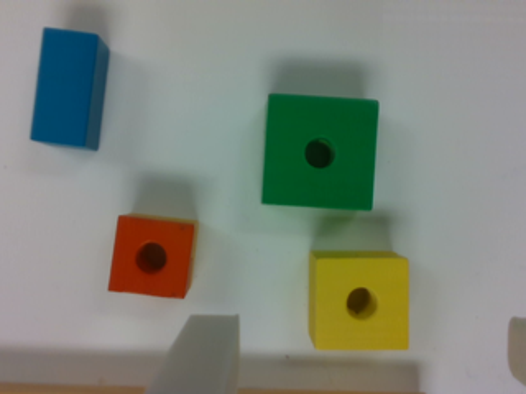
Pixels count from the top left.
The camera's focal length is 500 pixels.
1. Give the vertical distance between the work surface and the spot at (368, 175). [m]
0.030
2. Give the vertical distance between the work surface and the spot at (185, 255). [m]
0.029
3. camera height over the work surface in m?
0.292
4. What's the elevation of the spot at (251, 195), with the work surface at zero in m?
0.000
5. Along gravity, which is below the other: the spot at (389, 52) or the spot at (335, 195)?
spot at (389, 52)
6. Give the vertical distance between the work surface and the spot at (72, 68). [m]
0.026
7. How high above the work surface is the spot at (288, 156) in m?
0.030
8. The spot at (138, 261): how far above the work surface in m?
0.025
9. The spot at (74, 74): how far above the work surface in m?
0.026
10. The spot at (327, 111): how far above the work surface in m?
0.031
